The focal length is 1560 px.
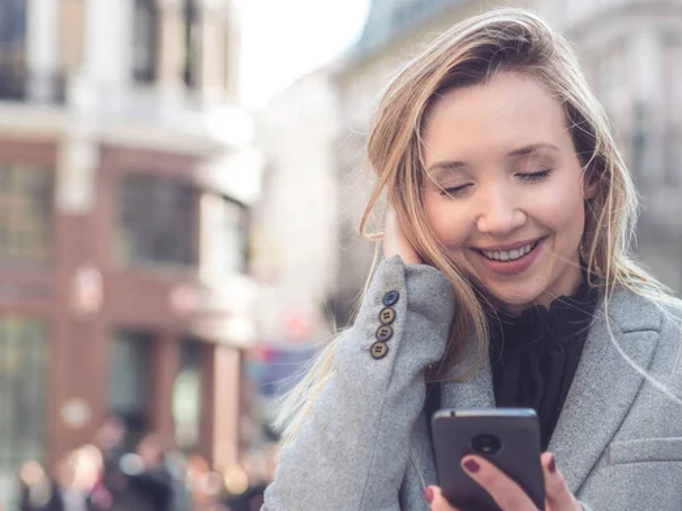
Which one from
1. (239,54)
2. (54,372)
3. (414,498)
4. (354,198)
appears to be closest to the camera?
(414,498)

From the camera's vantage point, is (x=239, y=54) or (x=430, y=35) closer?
(x=430, y=35)

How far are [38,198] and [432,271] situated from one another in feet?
97.4

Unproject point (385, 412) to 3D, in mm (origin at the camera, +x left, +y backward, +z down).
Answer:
(-68, -2389, 240)

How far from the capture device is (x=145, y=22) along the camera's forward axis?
33687 millimetres

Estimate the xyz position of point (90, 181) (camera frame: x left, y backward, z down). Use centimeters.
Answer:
(506, -3168, -149)

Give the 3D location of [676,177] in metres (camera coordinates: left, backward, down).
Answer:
(-9.51, -44.23, -2.20)

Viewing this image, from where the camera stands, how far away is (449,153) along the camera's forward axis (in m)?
2.46

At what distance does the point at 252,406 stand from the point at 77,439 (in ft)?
22.8

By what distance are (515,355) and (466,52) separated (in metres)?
0.50

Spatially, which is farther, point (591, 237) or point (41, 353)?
point (41, 353)

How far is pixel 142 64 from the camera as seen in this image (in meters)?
33.4

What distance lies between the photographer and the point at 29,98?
31905 millimetres

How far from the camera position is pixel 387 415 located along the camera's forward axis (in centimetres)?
239

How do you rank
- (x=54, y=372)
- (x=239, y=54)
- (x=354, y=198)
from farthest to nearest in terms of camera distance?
1. (x=239, y=54)
2. (x=54, y=372)
3. (x=354, y=198)

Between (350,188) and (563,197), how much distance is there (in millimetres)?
708

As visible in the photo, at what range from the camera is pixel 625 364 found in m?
2.48

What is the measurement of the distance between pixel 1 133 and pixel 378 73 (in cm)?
3208

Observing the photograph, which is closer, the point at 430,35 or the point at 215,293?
the point at 430,35

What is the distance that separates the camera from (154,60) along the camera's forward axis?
110 feet

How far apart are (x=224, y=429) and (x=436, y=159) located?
31.9m

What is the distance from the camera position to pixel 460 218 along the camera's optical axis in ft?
8.12

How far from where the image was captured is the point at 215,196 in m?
34.2
